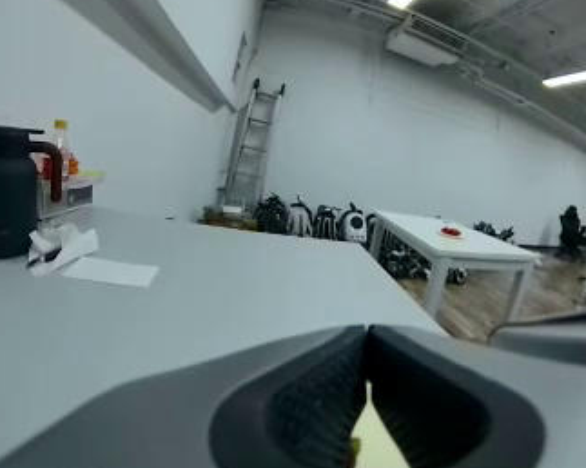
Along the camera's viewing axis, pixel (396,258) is 266.9 centimetres out.
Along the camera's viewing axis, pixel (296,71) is 298.1 centimetres out.
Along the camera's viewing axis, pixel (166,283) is 46.3 centimetres out.
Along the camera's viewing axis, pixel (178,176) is 190.2 centimetres out.
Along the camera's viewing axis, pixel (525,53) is 250.7 centimetres out.
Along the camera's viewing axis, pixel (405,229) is 116.3 centimetres out.
